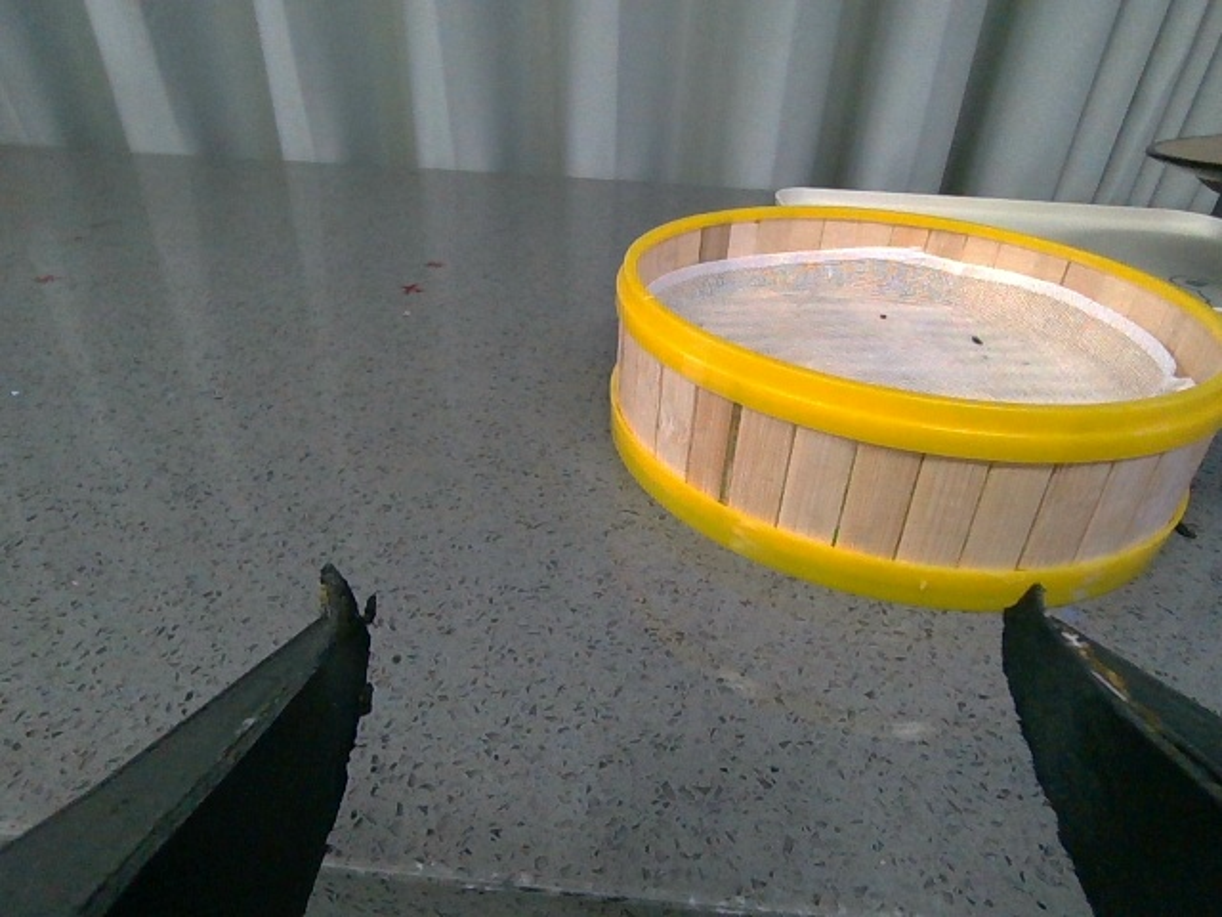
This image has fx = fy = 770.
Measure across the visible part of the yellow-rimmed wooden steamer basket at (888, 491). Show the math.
Physical size: about 18.1 cm
Opposite edges: (618, 364), (1203, 452)
Apparent size = sqrt((1203 - 618)^2 + (452 - 364)^2) = 592 px
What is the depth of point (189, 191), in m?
0.643
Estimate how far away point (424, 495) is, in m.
0.265
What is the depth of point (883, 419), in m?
0.200
